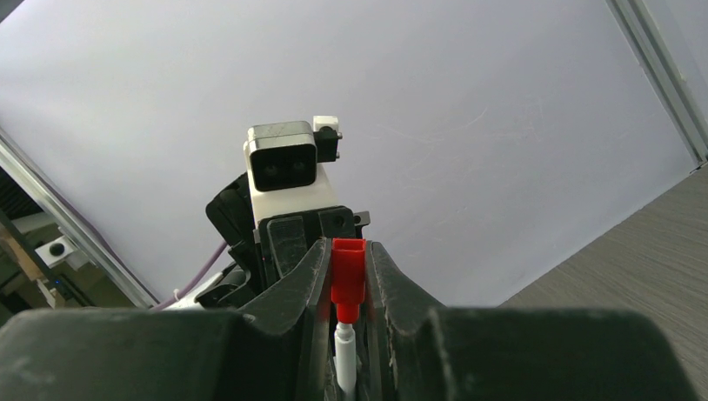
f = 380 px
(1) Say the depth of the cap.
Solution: About 13.2 cm.
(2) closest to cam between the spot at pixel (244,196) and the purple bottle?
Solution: Can't see any purple bottle.
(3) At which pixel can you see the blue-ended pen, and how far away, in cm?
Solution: Not in this picture.
